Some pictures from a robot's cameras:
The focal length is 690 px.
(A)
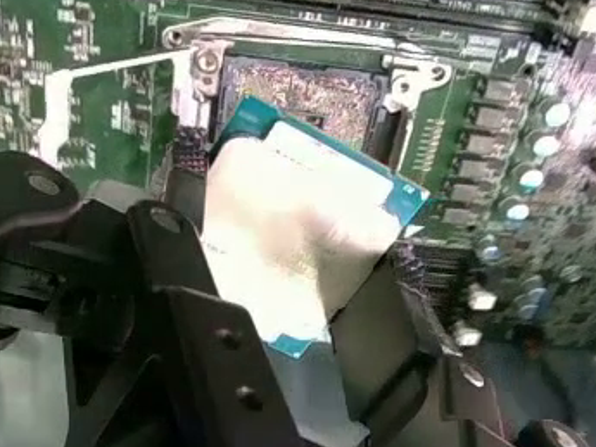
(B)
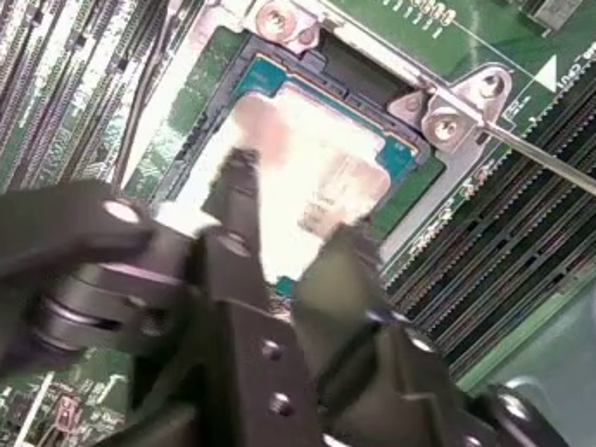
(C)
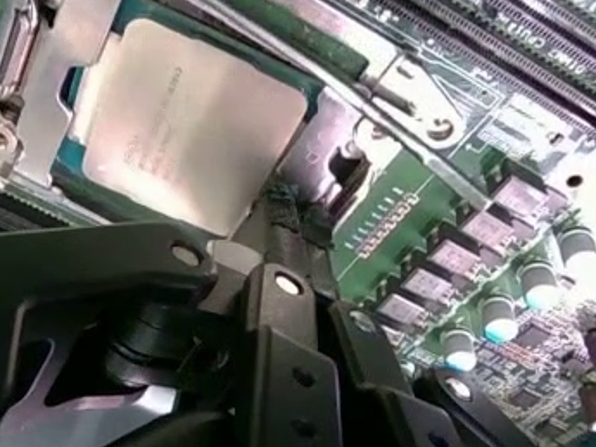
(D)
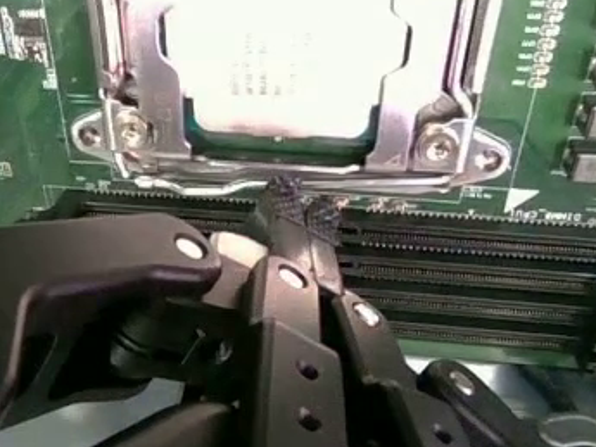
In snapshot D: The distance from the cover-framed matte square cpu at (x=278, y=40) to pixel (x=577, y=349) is 0.11 meters.
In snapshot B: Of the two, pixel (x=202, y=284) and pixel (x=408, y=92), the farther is pixel (x=408, y=92).
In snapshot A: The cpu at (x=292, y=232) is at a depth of 0.14 meters.
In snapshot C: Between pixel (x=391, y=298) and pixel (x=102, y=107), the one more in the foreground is pixel (x=102, y=107).
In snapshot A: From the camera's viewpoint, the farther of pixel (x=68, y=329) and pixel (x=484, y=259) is pixel (x=484, y=259).
